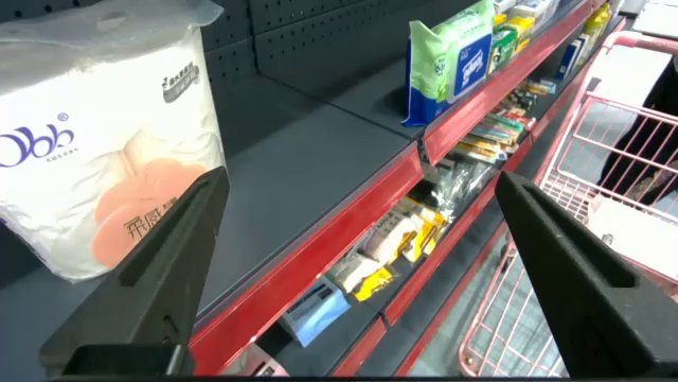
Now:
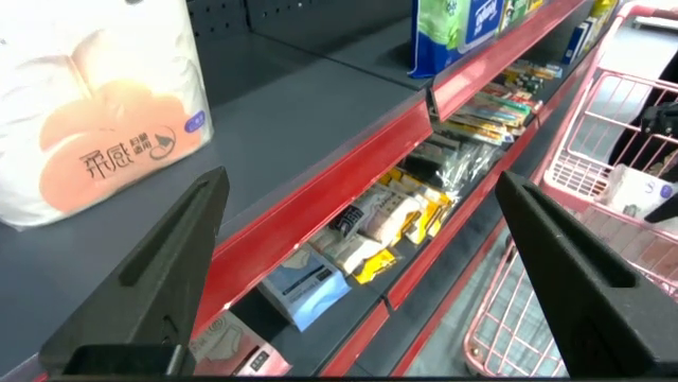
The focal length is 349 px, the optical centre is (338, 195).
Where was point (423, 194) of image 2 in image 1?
[419, 214]
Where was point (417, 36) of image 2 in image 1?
[410, 91]
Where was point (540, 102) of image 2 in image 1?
[533, 119]
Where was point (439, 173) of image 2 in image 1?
[434, 193]
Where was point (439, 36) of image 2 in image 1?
[429, 92]
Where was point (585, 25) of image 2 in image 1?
[578, 43]
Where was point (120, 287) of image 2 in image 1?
on the gripper
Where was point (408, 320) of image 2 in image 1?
[405, 332]
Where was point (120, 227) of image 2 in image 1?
hidden
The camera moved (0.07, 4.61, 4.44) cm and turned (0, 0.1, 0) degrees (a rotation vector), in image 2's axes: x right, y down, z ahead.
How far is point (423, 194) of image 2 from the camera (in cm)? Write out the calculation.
Match in image 1: (419, 214)
Lens distortion: small
Without the rotation = (419, 214) rotated by (0, -0.1, 0) degrees = (418, 214)
Shift in y = 214 - 194 = 20 px
Pixels from centre = 214 - 195 = 19 px
Depth = (focal length · move down - pixels from centre · move ahead) / shift = (349 · 4.61 - 19 · 4.44) / 20 = (1608.89 - 84.36) / 20 = 1524.53 / 20 = 76.2 cm
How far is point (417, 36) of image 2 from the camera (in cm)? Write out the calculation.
Match in image 1: (410, 91)
Lens distortion: small
Without the rotation = (410, 91) rotated by (0, -0.1, 0) degrees = (409, 91)
Shift in y = 91 - 36 = 55 px
Pixels from centre = 91 - 195 = -104 px
Depth = (focal length · move down - pixels from centre · move ahead) / shift = (349 · 4.61 - (-104) · 4.44) / 55 = (1608.89 - (-461.76)) / 55 = 2070.65 / 55 = 37.6 cm
